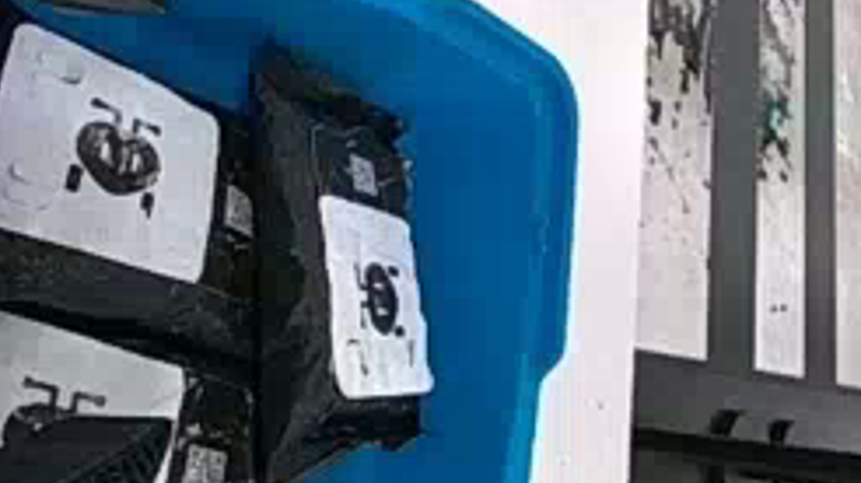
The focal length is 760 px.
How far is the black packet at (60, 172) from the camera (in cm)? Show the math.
Actual size ≈ 7.0 cm
Endpoints: (35, 305), (84, 51)
Apparent size = sqrt((84 - 35)^2 + (305 - 51)^2) = 259 px
Depth = focal length * actual size / apparent size = 760 * 7.0 / 259 = 20.5 cm
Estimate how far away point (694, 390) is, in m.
2.068
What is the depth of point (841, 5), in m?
3.282
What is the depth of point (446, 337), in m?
0.302
